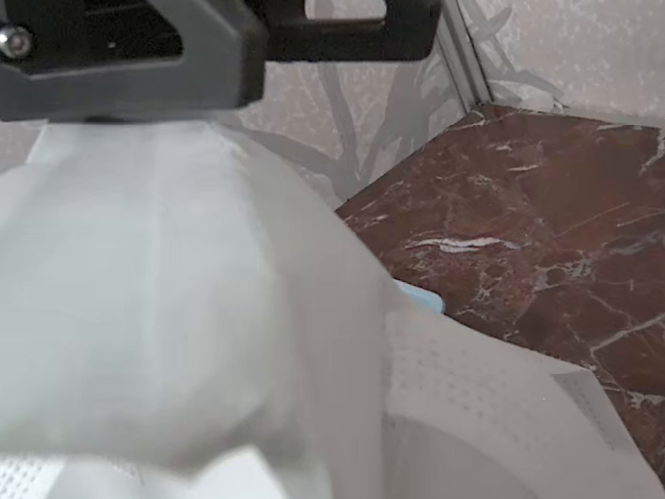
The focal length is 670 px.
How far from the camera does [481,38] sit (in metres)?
0.813

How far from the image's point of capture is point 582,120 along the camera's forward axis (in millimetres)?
654

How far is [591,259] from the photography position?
0.479 metres

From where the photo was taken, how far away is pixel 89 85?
155 millimetres

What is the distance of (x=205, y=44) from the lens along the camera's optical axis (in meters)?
0.134

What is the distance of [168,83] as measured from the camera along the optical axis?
0.143m

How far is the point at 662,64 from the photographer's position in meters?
0.590

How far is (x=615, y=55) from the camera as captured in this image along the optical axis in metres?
0.637

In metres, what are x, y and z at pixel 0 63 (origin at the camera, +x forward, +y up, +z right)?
(0.162, 0.039, -0.077)

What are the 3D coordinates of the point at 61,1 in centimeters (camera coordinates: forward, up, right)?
(16.2, 5.2, -6.2)

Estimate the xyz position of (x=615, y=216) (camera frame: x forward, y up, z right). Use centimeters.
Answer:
(50.7, 2.2, 21.6)

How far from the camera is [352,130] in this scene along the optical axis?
0.839m

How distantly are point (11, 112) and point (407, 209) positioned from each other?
54.2 centimetres
